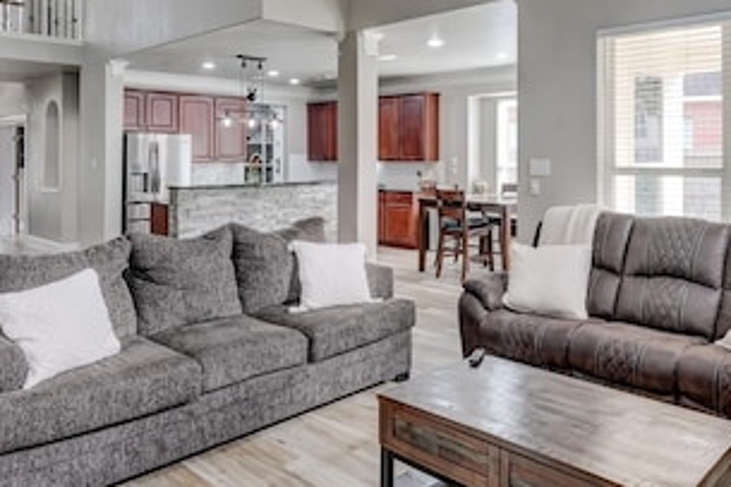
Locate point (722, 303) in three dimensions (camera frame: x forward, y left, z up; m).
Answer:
(3.12, -1.80, -0.29)

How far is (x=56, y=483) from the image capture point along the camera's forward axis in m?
2.61

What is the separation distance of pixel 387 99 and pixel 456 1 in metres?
4.31

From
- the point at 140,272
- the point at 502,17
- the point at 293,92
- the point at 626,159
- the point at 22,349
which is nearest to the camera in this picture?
the point at 22,349

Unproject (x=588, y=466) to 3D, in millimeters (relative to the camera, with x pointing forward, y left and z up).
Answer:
(1905, -653, -627)

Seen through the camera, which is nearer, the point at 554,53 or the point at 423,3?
the point at 554,53

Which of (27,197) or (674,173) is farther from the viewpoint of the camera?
(27,197)

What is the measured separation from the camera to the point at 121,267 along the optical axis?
328 centimetres

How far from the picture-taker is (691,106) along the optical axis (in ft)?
12.0

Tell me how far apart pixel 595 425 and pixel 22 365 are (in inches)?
83.0

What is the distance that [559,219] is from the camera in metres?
3.91

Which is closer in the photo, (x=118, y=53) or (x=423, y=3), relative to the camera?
(x=423, y=3)

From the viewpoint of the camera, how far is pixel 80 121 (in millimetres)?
8485

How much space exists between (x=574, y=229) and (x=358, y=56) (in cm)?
297

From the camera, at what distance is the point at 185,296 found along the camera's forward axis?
3.42 meters

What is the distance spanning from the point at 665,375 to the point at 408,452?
125cm

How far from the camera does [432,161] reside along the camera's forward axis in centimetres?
879

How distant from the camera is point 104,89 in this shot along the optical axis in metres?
7.75

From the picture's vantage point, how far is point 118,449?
2.76 meters

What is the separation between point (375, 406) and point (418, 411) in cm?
119

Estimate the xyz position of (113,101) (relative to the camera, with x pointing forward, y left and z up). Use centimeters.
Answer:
(780, 292, 172)

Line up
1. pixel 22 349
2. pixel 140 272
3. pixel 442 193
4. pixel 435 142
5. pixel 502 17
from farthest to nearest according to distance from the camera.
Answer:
pixel 435 142, pixel 442 193, pixel 502 17, pixel 140 272, pixel 22 349

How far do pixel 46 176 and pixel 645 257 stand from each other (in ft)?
27.5
